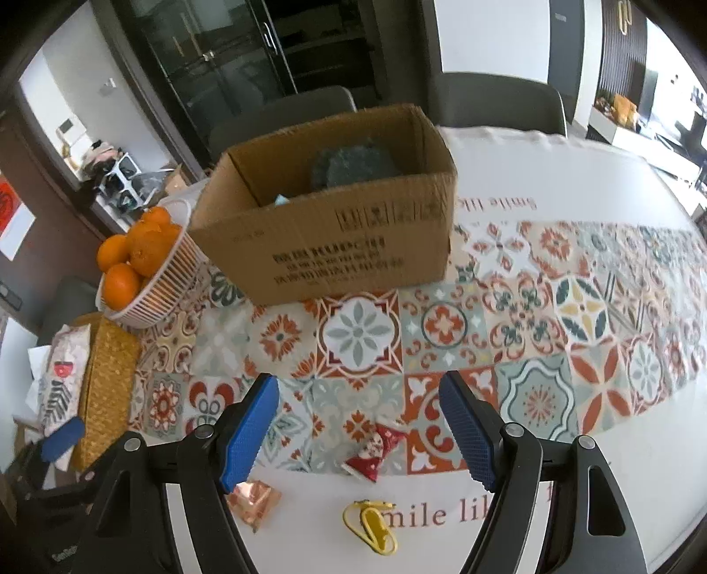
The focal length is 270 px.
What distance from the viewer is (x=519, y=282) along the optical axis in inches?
11.09

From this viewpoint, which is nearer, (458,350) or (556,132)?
(458,350)

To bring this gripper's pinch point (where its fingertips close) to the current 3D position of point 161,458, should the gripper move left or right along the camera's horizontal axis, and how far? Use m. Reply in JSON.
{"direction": "left", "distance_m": 0.068}

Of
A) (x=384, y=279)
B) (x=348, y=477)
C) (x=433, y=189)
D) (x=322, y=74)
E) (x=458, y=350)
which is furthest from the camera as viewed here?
(x=322, y=74)

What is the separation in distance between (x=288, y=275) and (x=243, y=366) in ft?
0.417

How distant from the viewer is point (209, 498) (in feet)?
0.163

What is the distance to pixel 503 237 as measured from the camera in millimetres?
316

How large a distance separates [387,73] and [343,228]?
58.91 inches

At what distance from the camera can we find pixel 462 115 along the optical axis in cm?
47.2

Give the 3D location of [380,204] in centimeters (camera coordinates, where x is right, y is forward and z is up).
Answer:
(1.7, 19.2, 7.3)

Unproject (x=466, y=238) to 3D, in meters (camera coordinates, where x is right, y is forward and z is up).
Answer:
(0.140, 0.326, 0.085)

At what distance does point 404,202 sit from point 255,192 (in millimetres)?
239

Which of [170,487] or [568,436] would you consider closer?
[568,436]

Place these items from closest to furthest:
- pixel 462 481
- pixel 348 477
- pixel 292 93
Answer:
pixel 462 481 < pixel 348 477 < pixel 292 93

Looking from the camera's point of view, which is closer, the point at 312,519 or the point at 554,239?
the point at 312,519

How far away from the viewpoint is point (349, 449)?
0.775 ft

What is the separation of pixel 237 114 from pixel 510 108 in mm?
1403

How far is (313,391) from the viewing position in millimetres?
272

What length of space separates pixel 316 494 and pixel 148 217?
529 mm

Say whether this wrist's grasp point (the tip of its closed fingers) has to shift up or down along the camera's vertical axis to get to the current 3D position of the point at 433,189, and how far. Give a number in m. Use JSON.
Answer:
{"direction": "up", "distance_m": 0.119}

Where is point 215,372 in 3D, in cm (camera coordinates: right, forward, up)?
(-18.0, 30.3, -8.7)

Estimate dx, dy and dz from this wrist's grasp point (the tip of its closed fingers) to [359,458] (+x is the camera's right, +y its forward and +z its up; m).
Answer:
(0.001, 0.087, -0.101)

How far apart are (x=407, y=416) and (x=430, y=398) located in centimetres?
2.8

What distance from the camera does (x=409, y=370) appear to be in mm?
263

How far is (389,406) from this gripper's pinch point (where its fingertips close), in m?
0.139

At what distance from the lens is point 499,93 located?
42.8 centimetres

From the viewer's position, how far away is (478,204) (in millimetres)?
351
